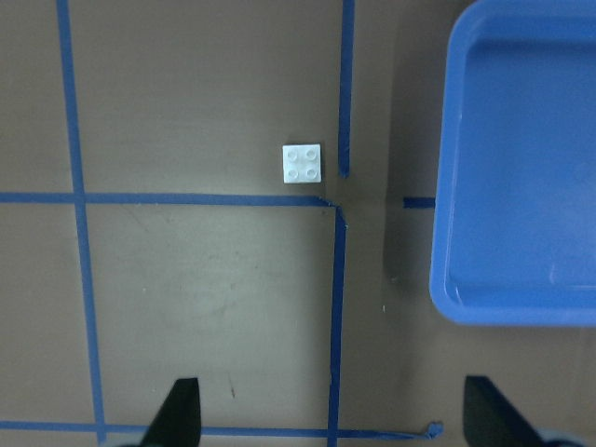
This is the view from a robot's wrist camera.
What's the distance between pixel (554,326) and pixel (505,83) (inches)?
About 9.3 in
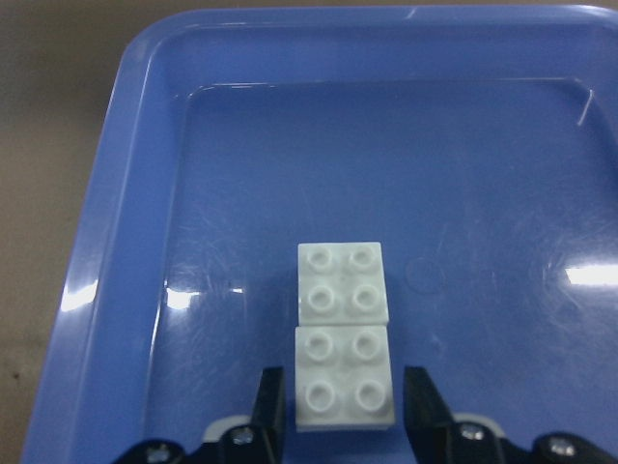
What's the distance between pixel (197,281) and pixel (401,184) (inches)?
About 4.1 in
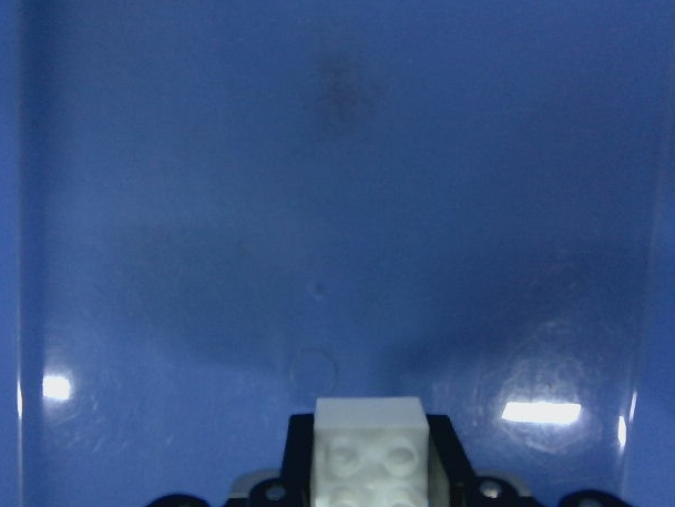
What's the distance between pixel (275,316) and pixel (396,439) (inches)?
About 2.5 in
